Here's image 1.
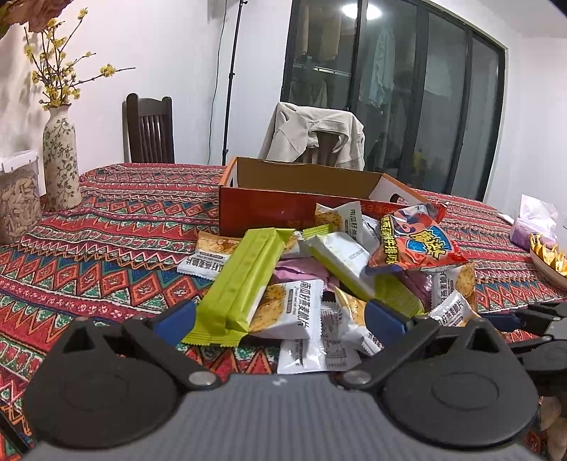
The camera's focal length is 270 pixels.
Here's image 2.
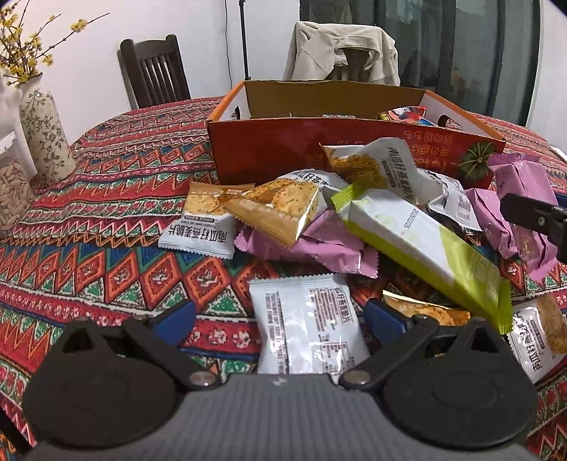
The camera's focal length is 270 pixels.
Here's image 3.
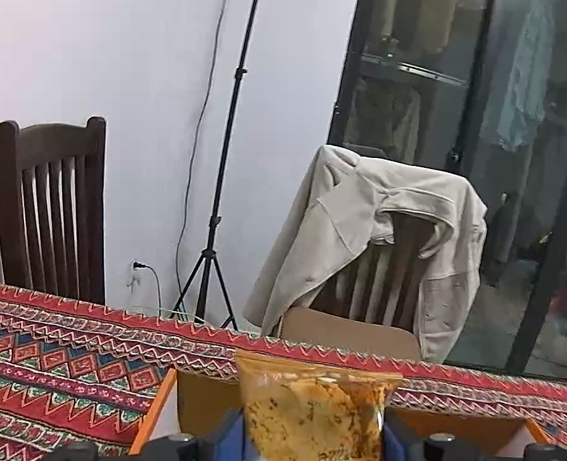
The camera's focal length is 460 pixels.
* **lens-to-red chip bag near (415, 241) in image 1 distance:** 23 centimeters
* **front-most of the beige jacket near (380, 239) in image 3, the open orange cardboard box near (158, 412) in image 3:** the open orange cardboard box
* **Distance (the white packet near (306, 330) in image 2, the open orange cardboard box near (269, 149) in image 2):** 16 centimeters
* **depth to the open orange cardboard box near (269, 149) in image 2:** 23 centimeters
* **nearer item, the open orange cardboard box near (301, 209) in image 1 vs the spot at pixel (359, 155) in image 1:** the open orange cardboard box near (301, 209) in image 1
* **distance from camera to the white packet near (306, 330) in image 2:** 13 centimeters
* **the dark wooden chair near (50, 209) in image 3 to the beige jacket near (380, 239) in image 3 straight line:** 81 centimeters
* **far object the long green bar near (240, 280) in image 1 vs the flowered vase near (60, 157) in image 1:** the flowered vase
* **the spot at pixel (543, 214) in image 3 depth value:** 197 centimeters
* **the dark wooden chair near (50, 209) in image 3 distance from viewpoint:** 84 centimeters
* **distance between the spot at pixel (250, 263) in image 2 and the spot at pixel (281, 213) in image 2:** 4 centimeters
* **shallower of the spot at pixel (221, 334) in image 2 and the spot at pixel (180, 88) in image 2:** the spot at pixel (221, 334) in image 2
